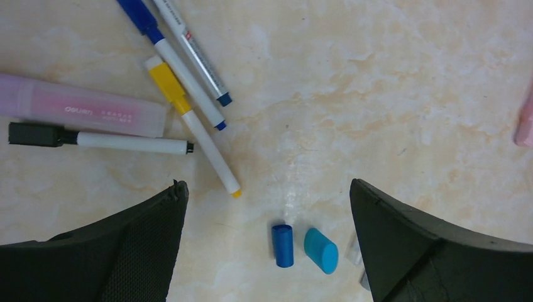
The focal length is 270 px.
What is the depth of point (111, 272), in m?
0.07
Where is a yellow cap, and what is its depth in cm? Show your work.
Location: (161, 75)
Opposite edges: (150, 58), (186, 111)
Size in the image = sqrt((186 - 150)**2 + (111 - 58)**2) = 64 px
Physical size ~ 4.3 cm
Depth = focal length * physical size / size in the image = 270 * 4.3 / 64 = 18.1 cm
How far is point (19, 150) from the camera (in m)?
0.17
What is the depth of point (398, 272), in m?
0.09
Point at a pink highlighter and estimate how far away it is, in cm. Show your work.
Location: (38, 100)
Opposite edges: (77, 127), (84, 89)
Size in the image = sqrt((84 - 77)**2 + (127 - 89)**2) = 39 px
Physical size ~ 2.4 cm
Depth = focal length * physical size / size in the image = 270 * 2.4 / 39 = 16.6 cm
